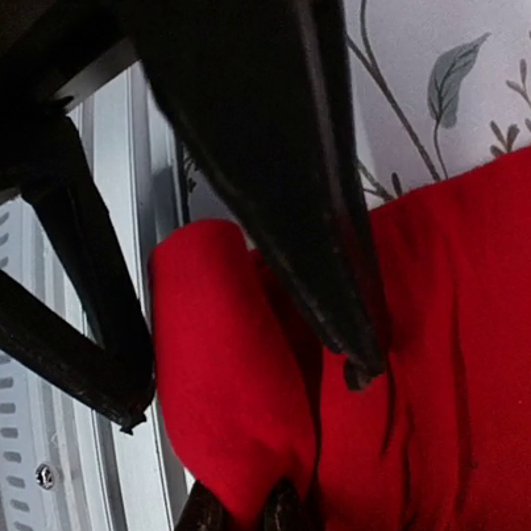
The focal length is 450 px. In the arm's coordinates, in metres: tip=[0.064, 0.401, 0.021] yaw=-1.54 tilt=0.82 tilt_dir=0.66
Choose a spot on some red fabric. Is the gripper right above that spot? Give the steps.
Red fabric: at (502, 446)
Going straight down, the gripper lands at: (245, 495)
Error right in the image ~ 0.054 m
Error up in the image ~ 0.011 m
Image right, in the arm's axes = (cos(yaw), sin(yaw)) = (cos(-1.54), sin(-1.54)) = (0.031, -1.000)
Image up, in the arm's axes = (-sin(yaw), cos(yaw)) = (1.000, 0.031)
Move = error right * image right + error up * image up = 0.054 * (0.031, -1.000) + 0.011 * (1.000, 0.031) = (0.013, -0.054) m
Target = tip + move = (0.064, 0.401) + (0.013, -0.054) = (0.077, 0.347) m
Distance to move = sqrt(0.013**2 + (-0.054)**2) = 0.056 m
Lined up (within 0.02 m)? 0.056 >= 0.02, so no
